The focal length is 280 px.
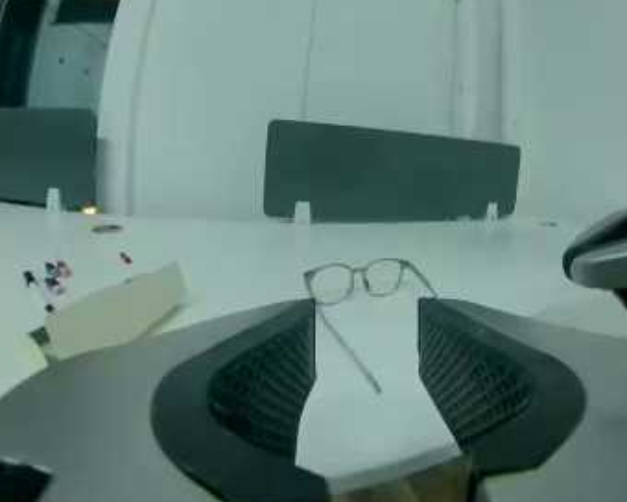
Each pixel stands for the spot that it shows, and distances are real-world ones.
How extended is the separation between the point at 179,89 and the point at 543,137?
46.50 inches

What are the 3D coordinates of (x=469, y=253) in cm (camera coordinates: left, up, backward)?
(-31.3, -1.9, -52.2)

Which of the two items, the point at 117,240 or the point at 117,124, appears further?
the point at 117,124

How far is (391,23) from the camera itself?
2.156 ft

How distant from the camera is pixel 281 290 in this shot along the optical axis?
399mm

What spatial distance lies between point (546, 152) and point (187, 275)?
1082 millimetres

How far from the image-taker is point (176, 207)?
2.519 ft

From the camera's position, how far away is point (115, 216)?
66.7 centimetres

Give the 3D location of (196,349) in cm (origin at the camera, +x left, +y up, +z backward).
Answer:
(3.6, -3.1, -8.7)

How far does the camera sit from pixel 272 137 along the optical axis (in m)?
0.624

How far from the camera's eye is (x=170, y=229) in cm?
61.7

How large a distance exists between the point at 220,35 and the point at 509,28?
1.020 metres

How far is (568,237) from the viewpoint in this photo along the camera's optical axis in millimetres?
582

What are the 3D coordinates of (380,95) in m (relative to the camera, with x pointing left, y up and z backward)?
(-0.196, 0.470, -0.737)

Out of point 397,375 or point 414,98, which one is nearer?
point 397,375

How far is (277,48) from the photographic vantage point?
2.140 feet

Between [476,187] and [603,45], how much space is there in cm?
67.3

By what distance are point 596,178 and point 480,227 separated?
0.448m

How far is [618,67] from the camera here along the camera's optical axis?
406 mm

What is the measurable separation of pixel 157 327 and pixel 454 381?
0.298 metres

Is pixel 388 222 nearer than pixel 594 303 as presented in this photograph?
No

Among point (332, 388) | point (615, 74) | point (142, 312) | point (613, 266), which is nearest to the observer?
point (613, 266)

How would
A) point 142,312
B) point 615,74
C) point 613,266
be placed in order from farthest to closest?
point 615,74, point 142,312, point 613,266
